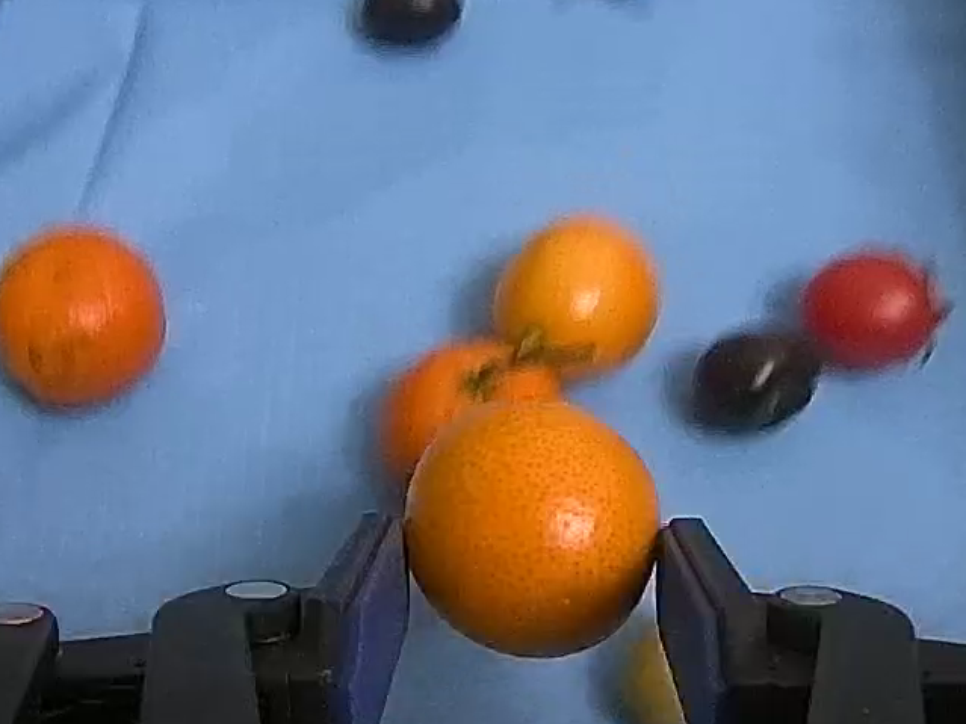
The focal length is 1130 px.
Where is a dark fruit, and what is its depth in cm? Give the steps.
Pixel: (759, 378)
Opposite edges: (693, 381), (817, 381)
Span in pixels = 817 - 693 = 124 px
Physical span: about 2.9 cm
Depth = focal length * physical span / span in pixels = 1130 * 2.9 / 124 = 26.4 cm
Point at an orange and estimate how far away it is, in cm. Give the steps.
Pixel: (532, 520)
Opposite edges: (531, 402), (531, 656)
Span in pixels = 656 - 402 = 254 px
Physical span: about 3.5 cm
Depth = focal length * physical span / span in pixels = 1130 * 3.5 / 254 = 15.6 cm
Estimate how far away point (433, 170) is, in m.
0.298
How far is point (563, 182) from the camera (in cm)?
30.1
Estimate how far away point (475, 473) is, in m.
0.148
